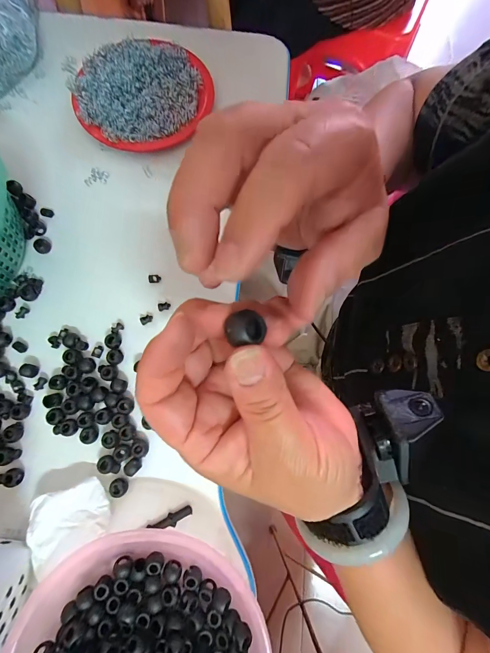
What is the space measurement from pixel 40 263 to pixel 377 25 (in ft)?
2.942

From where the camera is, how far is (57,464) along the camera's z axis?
0.267 m

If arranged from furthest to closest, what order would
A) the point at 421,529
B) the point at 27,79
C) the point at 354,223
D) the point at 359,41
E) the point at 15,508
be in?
the point at 359,41
the point at 27,79
the point at 15,508
the point at 421,529
the point at 354,223

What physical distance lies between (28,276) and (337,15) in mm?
825

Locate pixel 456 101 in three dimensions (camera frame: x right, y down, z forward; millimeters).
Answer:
(159, -169, 218)

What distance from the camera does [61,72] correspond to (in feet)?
1.196

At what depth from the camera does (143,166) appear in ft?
1.113

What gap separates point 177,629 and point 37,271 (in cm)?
34.9

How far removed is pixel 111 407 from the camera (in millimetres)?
271

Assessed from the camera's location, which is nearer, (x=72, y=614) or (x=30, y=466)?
(x=72, y=614)

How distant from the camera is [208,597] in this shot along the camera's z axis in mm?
238

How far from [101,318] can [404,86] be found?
364 mm

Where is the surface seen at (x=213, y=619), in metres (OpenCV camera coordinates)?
(-0.026, 0.237, 0.234)

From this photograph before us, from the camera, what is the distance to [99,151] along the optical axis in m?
0.338

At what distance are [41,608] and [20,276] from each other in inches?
11.44

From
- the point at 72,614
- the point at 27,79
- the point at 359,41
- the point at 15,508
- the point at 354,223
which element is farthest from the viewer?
the point at 359,41

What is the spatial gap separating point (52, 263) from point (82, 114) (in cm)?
18.0

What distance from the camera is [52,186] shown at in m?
0.329

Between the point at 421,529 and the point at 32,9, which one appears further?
the point at 32,9

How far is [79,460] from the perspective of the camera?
26.8cm

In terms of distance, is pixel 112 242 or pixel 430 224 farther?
pixel 112 242

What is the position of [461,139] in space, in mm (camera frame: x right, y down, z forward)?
(169, -146, 226)

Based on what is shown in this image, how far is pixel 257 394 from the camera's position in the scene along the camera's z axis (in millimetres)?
108
